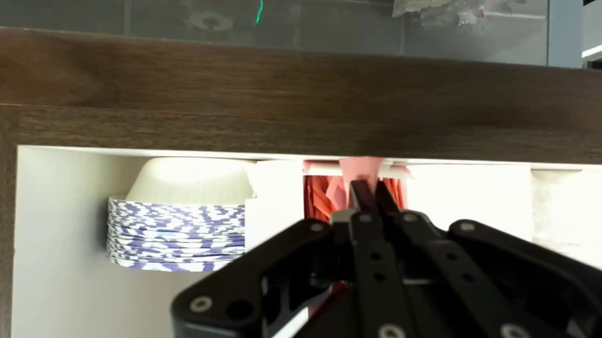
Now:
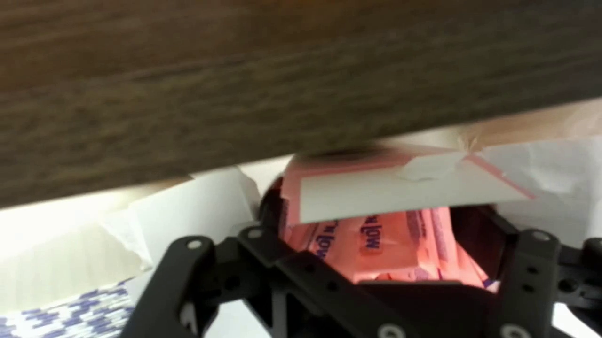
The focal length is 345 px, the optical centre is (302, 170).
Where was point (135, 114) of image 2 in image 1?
[324, 133]
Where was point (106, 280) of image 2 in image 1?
[248, 202]
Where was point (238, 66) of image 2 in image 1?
[359, 125]
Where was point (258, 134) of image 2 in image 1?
[360, 148]
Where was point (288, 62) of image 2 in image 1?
[374, 127]
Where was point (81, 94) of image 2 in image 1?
[308, 122]
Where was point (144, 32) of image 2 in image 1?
[332, 107]
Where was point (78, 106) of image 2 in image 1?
[306, 126]
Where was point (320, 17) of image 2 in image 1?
[387, 115]
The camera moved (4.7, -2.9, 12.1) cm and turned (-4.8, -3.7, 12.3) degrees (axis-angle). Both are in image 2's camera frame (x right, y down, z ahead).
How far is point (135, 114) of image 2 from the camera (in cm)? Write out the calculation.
In image 1: (324, 133)
Lens distortion: small
With the camera's turn undone = (324, 133) rotated by (4.8, 3.7, -12.3) degrees = (335, 97)
Disparity in x = 335 − 135 = 200 px
Pixels from centre = 335 − 302 = 33 px
Depth = (focal length × move right − pixels from centre × move ahead) ÷ disparity = (345 × 4.7 − 33 × 12.1) ÷ 200 = (1621.5 − 399.3) ÷ 200 = 1222.2 ÷ 200 = 6.1 cm
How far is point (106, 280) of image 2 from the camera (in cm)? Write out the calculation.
In image 1: (248, 202)
Lens distortion: small
With the camera's turn undone = (248, 202) rotated by (4.8, 3.7, -12.3) degrees = (276, 181)
Disparity in x = 276 − 106 = 170 px
Pixels from centre = 276 − 302 = -26 px
Depth = (focal length × move right − pixels from centre × move ahead) ÷ disparity = (345 × 4.7 − (-26) × 12.1) ÷ 170 = (1621.5 − (-314.6)) ÷ 170 = 1936.1 ÷ 170 = 11.4 cm
